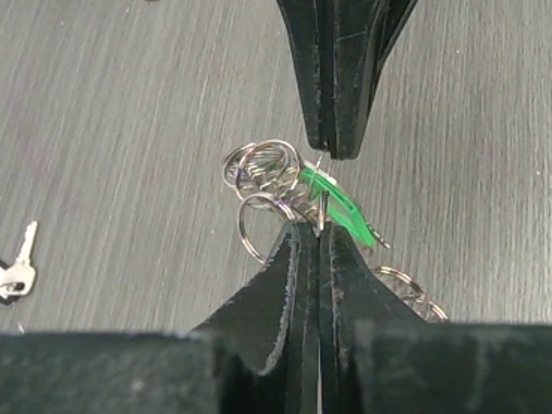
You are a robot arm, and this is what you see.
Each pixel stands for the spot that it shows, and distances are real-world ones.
* **the spot at [273, 293]–the spot at [454, 123] distance:** 26.8cm.
* **est. distance the spot at [238, 277] to the spot at [262, 63]:** 14.8cm.
* **estimated depth of the spot at [454, 123]:** 33.5cm.
* **distance camera to the spot at [540, 169]:** 30.8cm.
* **estimated depth of the spot at [349, 308]:** 9.0cm.
* **the spot at [540, 196] depth from viewpoint:** 30.4cm.
* **larger camera distance the spot at [262, 63] or the spot at [273, 293]:** The spot at [262, 63].
* **the spot at [238, 277] observed depth:** 35.8cm.
